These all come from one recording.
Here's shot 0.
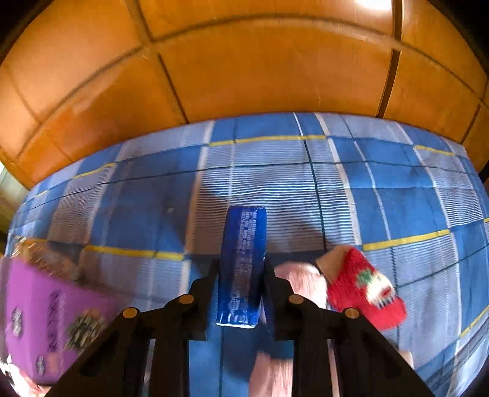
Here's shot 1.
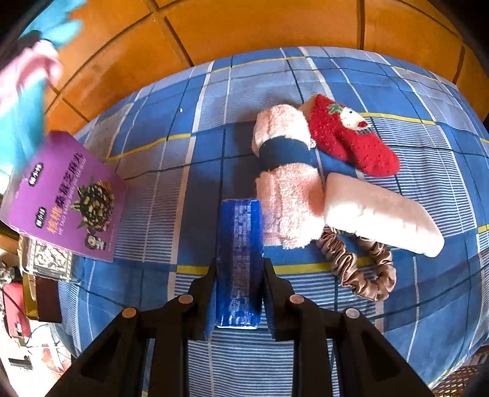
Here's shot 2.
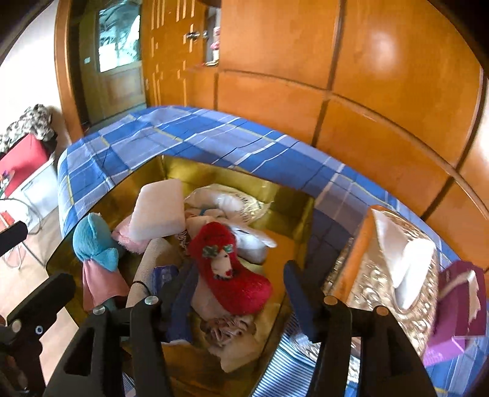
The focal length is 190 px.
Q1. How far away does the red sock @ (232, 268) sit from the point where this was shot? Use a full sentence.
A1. Seen from the camera, the red sock @ (232, 268) lies at a depth of 6.7 in.

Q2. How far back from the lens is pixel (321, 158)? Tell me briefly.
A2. In camera coordinates, pixel (321, 158) has a depth of 16.3 in.

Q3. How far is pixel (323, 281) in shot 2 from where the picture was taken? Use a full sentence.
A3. The camera is separated from pixel (323, 281) in shot 2 by 8.3 in.

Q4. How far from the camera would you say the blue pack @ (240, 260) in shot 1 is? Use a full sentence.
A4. The photo places the blue pack @ (240, 260) in shot 1 at a depth of 4.1 in.

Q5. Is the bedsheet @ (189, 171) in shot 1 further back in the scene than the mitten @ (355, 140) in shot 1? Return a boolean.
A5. True

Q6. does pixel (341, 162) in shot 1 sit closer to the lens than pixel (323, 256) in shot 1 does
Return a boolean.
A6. False

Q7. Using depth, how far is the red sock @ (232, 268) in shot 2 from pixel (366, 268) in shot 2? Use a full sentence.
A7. The segment joining the red sock @ (232, 268) in shot 2 and pixel (366, 268) in shot 2 has a length of 4.7 in.

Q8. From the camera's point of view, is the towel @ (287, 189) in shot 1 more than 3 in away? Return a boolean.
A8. True

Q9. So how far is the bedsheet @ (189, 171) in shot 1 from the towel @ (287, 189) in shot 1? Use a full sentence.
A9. The vector from the bedsheet @ (189, 171) in shot 1 to the towel @ (287, 189) in shot 1 has a length of 4.6 in.

